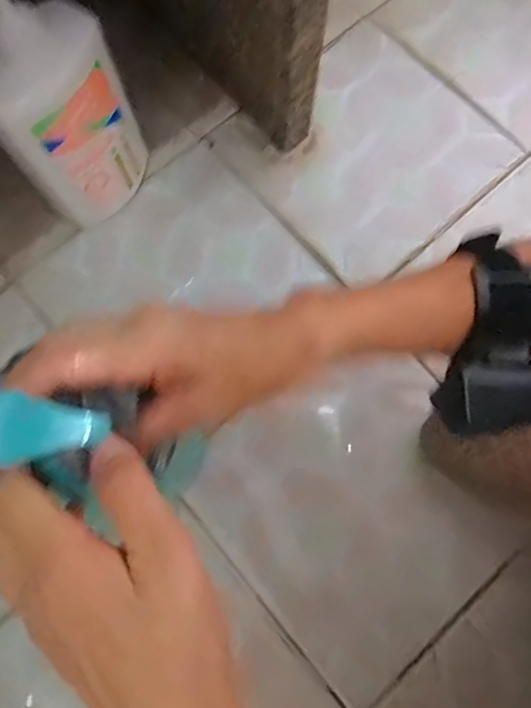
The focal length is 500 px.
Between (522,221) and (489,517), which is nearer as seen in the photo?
(489,517)

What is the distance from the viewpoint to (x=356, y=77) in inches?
21.20

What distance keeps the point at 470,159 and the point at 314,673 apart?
20.11 inches

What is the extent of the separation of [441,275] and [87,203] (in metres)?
0.35

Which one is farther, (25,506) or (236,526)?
(236,526)

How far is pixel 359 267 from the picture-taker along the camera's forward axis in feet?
1.66

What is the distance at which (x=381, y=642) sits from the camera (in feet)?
1.49

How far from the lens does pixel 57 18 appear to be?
0.34 m

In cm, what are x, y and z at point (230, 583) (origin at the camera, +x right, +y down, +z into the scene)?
(-3.1, 19.8, 45.3)

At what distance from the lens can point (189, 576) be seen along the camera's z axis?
0.19m

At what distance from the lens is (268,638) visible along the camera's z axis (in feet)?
1.46

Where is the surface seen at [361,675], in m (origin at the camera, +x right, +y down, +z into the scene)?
(0.080, 0.268, 0.445)

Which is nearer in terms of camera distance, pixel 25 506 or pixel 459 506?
pixel 25 506

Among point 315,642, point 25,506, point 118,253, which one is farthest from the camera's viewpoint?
point 118,253

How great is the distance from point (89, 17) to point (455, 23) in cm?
42.1

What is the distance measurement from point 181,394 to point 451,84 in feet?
1.65

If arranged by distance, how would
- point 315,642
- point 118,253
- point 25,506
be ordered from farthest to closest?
1. point 118,253
2. point 315,642
3. point 25,506

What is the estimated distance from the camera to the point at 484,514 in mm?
460

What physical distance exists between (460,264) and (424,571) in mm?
313

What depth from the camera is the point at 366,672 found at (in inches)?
17.59

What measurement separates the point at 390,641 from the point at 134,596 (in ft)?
1.16

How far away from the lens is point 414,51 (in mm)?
547

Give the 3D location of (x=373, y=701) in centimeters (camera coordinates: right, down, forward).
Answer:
(8.9, 28.5, 44.0)
